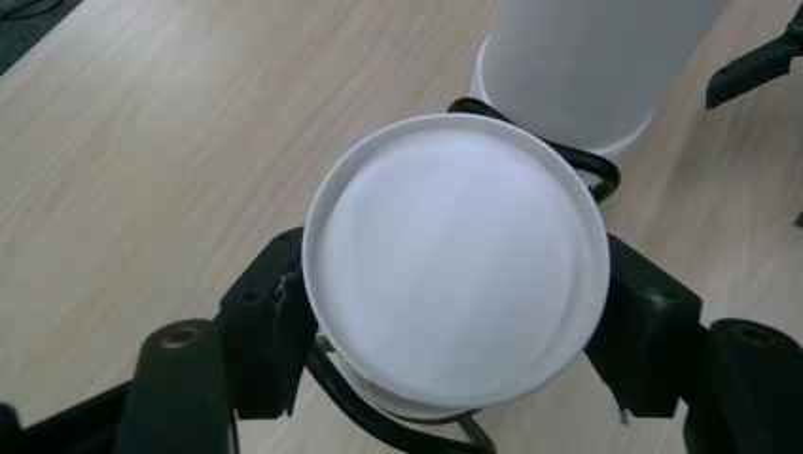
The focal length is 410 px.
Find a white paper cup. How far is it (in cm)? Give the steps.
Pixel: (455, 256)
Edge pixels: (323, 326), (587, 195)
Span in pixels = √((587 - 323)² + (326 - 195)²) = 295 px
True span ≈ 5.6 cm
Distance = focal length × true span / span in pixels = 410 × 5.6 / 295 = 7.8 cm
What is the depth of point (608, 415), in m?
0.230
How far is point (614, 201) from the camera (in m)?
0.268
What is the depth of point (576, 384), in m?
0.235
